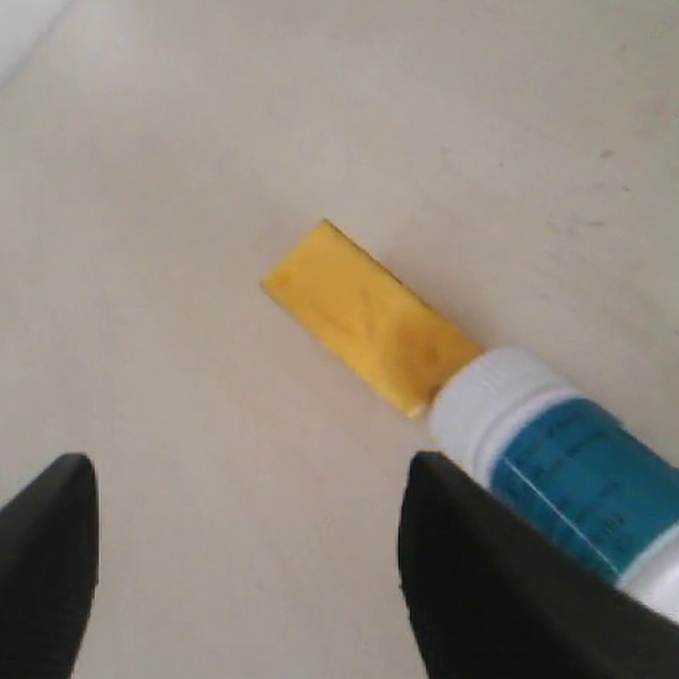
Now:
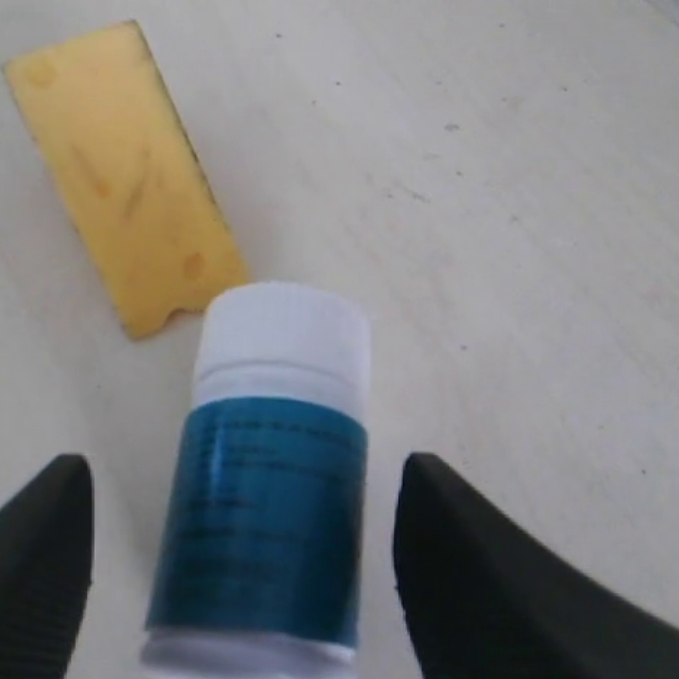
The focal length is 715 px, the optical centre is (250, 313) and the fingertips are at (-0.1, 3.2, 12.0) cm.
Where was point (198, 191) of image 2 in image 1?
[412, 303]
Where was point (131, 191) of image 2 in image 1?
[366, 323]
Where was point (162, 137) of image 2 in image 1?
[371, 279]
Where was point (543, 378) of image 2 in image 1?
out of view
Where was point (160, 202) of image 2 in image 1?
[388, 322]
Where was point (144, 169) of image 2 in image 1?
[368, 305]
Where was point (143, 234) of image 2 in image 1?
[386, 347]
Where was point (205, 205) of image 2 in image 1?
[422, 311]
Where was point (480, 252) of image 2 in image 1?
[665, 246]
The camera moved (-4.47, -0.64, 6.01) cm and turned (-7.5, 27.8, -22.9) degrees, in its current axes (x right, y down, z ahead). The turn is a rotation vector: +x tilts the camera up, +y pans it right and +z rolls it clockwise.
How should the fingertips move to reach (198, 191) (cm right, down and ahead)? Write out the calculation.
Same point in image 1: (412, 303)
Lens distortion: small
Corrected for the turn = (412, 303) rotated by (7.5, -27.8, 22.9) degrees = (77, 203)
Shift in x = 77 − 198 = -121 px
Pixels from centre = 77 − 250 = -173 px
Depth = (focal length × move right − pixels from centre × move ahead) / shift = (715 × (-4.47) − (-173) × 6.01) / (-121) = (-3196.05 − (-1039.73)) / (-121) = -2156.32 / (-121) = 17.8 cm
Right of the camera = (x − centre x) × depth / focal length = (198 − 250) × 17.8 / 715 = -1.3 cm
Down from the camera = (y − centre y) × depth / focal length = (191 − 313) × 17.8 / 715 = -3.0 cm
Offset = (right, down, depth) − fingertips = (-1.3, -3.0, 17.8) − (-0.1, 3.2, 12.0) = (-1.2, -6.2, 5.8) cm
Is that point where the fingertips would close? no
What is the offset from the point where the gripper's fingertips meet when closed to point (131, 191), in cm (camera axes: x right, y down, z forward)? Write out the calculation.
Same point in image 1: (366, 323)
Lens distortion: small
Corrected for the turn = (366, 323) rotated by (7.5, -27.8, 22.9) degrees = (24, 203)
Shift in x = 24 − 131 = -107 px
Pixels from centre = 24 − 250 = -226 px
Depth = (focal length × move right − pixels from centre × move ahead) / shift = (715 × (-4.47) − (-226) × 6.01) / (-107) = (-3196.05 − (-1358.26)) / (-107) = -1837.79 / (-107) = 17.2 cm
Right of the camera = (x − centre x) × depth / focal length = (131 − 250) × 17.2 / 715 = -2.9 cm
Down from the camera = (y − centre y) × depth / focal length = (191 − 313) × 17.2 / 715 = -2.9 cm
Offset = (right, down, depth) − fingertips = (-2.9, -2.9, 17.2) − (-0.1, 3.2, 12.0) = (-2.8, -6.1, 5.2) cm
Is that point where the fingertips would close? no
